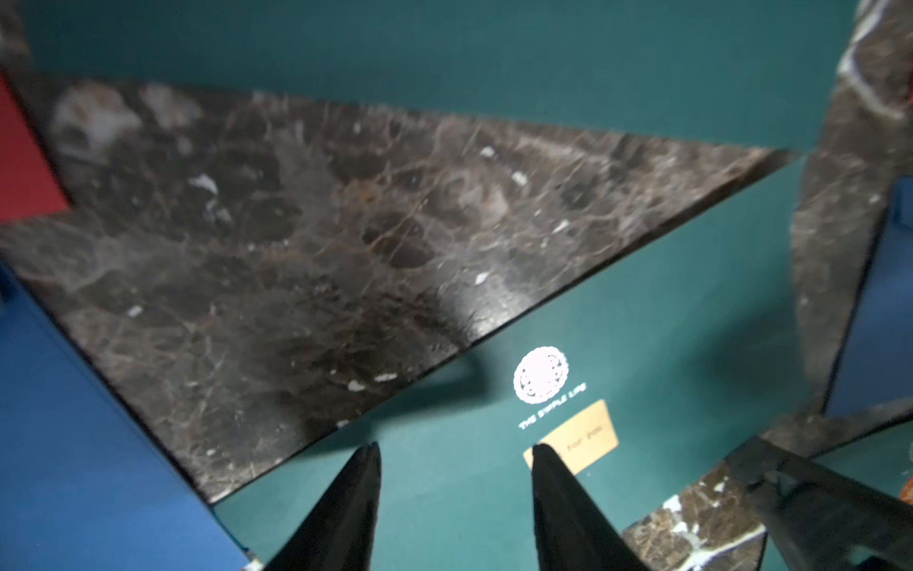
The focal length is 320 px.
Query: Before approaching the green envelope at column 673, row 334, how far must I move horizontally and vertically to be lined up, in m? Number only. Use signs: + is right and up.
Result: 0.087, 0.014
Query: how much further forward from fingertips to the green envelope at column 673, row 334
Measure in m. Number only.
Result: 0.038
